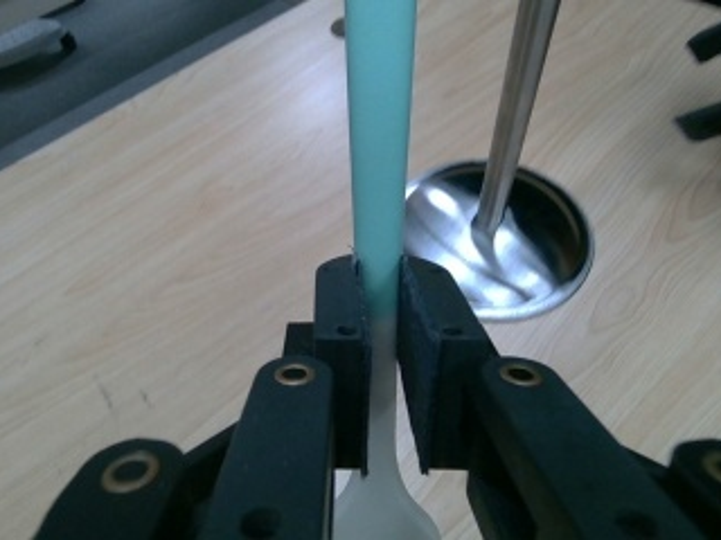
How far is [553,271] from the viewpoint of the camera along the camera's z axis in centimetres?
34.0

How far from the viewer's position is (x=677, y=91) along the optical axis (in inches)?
17.35

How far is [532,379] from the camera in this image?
71 mm

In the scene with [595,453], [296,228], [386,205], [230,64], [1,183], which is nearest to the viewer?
[595,453]

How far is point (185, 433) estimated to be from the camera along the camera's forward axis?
11.55 inches

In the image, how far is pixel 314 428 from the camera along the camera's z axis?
60 millimetres

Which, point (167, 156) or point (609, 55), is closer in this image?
point (167, 156)

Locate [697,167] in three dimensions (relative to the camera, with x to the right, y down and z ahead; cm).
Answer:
(25.7, -7.9, 39.0)

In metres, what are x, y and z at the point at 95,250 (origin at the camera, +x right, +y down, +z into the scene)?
(-0.214, -0.015, 0.378)

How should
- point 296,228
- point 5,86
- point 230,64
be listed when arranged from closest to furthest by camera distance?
1. point 296,228
2. point 230,64
3. point 5,86

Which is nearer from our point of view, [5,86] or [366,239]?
[366,239]

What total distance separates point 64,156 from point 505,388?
49.9 cm

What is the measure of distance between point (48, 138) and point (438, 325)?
171.2cm

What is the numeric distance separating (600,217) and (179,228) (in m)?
0.323

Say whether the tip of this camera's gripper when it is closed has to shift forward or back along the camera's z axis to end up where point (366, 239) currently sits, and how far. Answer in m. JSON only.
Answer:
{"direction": "back", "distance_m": 0.019}

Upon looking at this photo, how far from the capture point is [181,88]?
49.3cm

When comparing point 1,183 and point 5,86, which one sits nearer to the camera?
point 1,183

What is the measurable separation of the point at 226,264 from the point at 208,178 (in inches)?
3.81

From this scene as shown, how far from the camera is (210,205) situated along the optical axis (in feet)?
1.306

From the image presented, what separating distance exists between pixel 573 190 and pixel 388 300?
333 millimetres

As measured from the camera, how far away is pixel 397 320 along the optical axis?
0.102 meters

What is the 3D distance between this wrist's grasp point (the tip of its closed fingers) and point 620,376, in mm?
249

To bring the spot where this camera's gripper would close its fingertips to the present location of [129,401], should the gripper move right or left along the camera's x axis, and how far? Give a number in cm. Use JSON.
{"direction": "left", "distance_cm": 15.3}

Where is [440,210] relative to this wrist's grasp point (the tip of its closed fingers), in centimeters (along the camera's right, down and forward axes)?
(5.7, -5.2, 26.2)

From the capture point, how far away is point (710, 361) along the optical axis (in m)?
0.304

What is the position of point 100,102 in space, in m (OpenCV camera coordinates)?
(-0.840, -0.542, 1.508)
